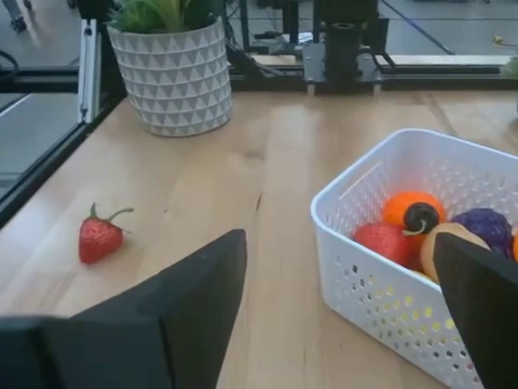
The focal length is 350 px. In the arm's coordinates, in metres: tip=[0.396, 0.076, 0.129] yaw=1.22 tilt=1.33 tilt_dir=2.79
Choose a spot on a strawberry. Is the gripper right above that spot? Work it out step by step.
Strawberry: pixel (100, 237)
Spot straight below the gripper: below the image
Offset right in the image ~ -0.177 m
Offset up in the image ~ 0.129 m
Image right, in the arm's axes = (cos(yaw), sin(yaw)) = (cos(1.22), sin(1.22)) = (0.344, 0.939)
Image up, in the arm's axes = (-sin(yaw), cos(yaw)) = (-0.939, 0.344)
Move = offset right * image right + offset up * image up = -0.177 * (0.344, 0.939) + 0.129 * (-0.939, 0.344) = (-0.182, -0.122) m
New position = tip + move = (0.396, 0.076) + (-0.182, -0.122) = (0.214, -0.046) m
Length of the move = sqrt((-0.182)**2 + (-0.122)**2) = 0.219 m
Lined up (within 0.02 m)? 0.219 >= 0.02, so no
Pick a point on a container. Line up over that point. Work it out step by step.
Container: pixel (386, 298)
Spot straight below the gripper: below the image
Offset right in the image ~ 0.034 m
Offset up in the image ~ 0.051 m
Image right, in the arm's axes = (cos(yaw), sin(yaw)) = (cos(1.22), sin(1.22)) = (0.344, 0.939)
Image up, in the arm's axes = (-sin(yaw), cos(yaw)) = (-0.939, 0.344)
Move = offset right * image right + offset up * image up = 0.034 * (0.344, 0.939) + 0.051 * (-0.939, 0.344) = (-0.036, 0.049) m
New position = tip + move = (0.396, 0.076) + (-0.036, 0.049) = (0.360, 0.125) m
Length of the move = sqrt((-0.036)**2 + 0.049**2) = 0.061 m
Lined up before moving (within 0.02 m)? 0.061 >= 0.02, so no
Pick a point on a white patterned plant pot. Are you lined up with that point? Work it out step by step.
White patterned plant pot: pixel (173, 64)
Spot straight below the gripper: below the image
Offset right in the image ~ -0.165 m
Offset up in the image ~ 0.329 m
Image right, in the arm's axes = (cos(yaw), sin(yaw)) = (cos(1.22), sin(1.22)) = (0.344, 0.939)
Image up, in the arm's axes = (-sin(yaw), cos(yaw)) = (-0.939, 0.344)
Move = offset right * image right + offset up * image up = -0.165 * (0.344, 0.939) + 0.329 * (-0.939, 0.344) = (-0.366, -0.042) m
New position = tip + move = (0.396, 0.076) + (-0.366, -0.042) = (0.030, 0.034) m
Length of the move = sqrt((-0.366)**2 + (-0.042)**2) = 0.368 m
Lined up (within 0.02 m)? 0.368 >= 0.02, so no
